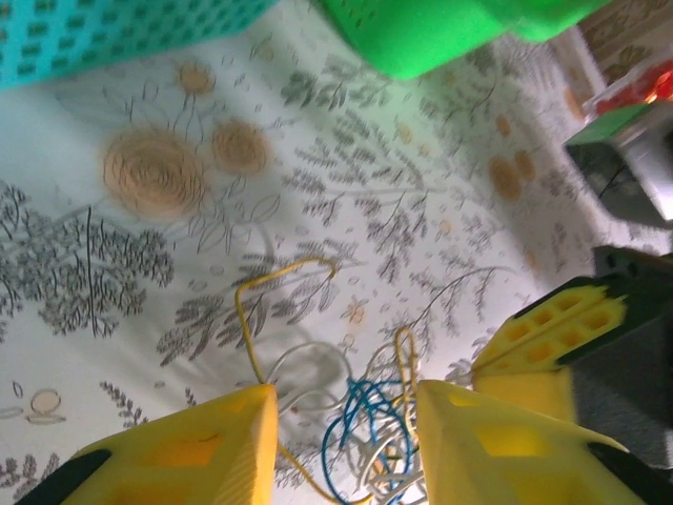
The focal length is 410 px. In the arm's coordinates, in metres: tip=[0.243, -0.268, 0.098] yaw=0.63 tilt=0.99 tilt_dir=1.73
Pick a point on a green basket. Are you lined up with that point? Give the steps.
Green basket: pixel (405, 37)
Spot straight below the gripper: (224, 412)
Error right in the picture ≈ 0.069 m
Error up in the picture ≈ 0.198 m
Picture right, in the arm's axes = (cos(yaw), sin(yaw)) = (cos(0.63), sin(0.63)) = (0.808, 0.589)
Picture up, in the arm's axes = (-sin(yaw), cos(yaw)) = (-0.589, 0.808)
Move = error right * picture right + error up * picture up = 0.069 * (0.808, 0.589) + 0.198 * (-0.589, 0.808) = (-0.061, 0.201) m
Goal = tip + move = (0.243, -0.268) + (-0.061, 0.201) = (0.182, -0.067) m
Distance to move = sqrt((-0.061)^2 + 0.201^2) = 0.210 m
Lined up (within 0.02 m)? 0.210 >= 0.02, so no
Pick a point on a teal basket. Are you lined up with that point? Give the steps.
Teal basket: pixel (49, 37)
Spot straight below the gripper: (224, 412)
Error right in the picture ≈ -0.080 m
Error up in the picture ≈ 0.103 m
Picture right, in the arm's axes = (cos(yaw), sin(yaw)) = (cos(0.63), sin(0.63)) = (0.808, 0.589)
Picture up, in the arm's axes = (-sin(yaw), cos(yaw)) = (-0.589, 0.808)
Move = error right * picture right + error up * picture up = -0.080 * (0.808, 0.589) + 0.103 * (-0.589, 0.808) = (-0.125, 0.036) m
Goal = tip + move = (0.243, -0.268) + (-0.125, 0.036) = (0.118, -0.232) m
Distance to move = sqrt((-0.125)^2 + 0.036^2) = 0.130 m
Lined up (within 0.02 m)? 0.130 >= 0.02, so no
